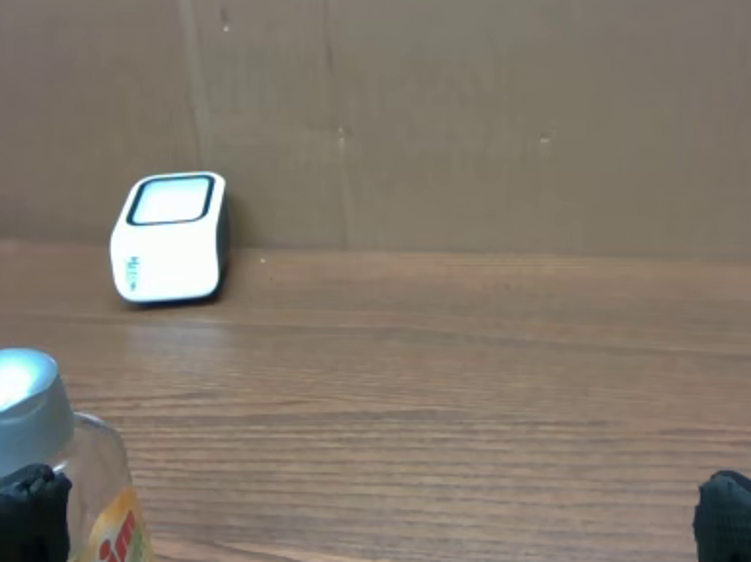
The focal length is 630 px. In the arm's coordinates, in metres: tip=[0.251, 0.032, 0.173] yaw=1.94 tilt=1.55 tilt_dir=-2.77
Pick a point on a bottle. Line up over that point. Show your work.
Bottle: at (8, 421)
Spot straight below the gripper: below the picture
Error right in the picture ≈ -0.104 m
Error up in the picture ≈ 0.061 m
Picture right, in the arm's axes = (cos(yaw), sin(yaw)) = (cos(1.94), sin(1.94)) = (-0.361, 0.933)
Picture up, in the arm's axes = (-sin(yaw), cos(yaw)) = (-0.933, -0.361)
Move = error right * picture right + error up * picture up = -0.104 * (-0.361, 0.933) + 0.061 * (-0.933, -0.361) = (-0.019, -0.119) m
Goal = tip + move = (0.251, 0.032) + (-0.019, -0.119) = (0.232, -0.087) m
Length of the move = sqrt((-0.019)^2 + (-0.119)^2) = 0.121 m
Already lined up (within 0.02 m)? 0.121 >= 0.02, so no
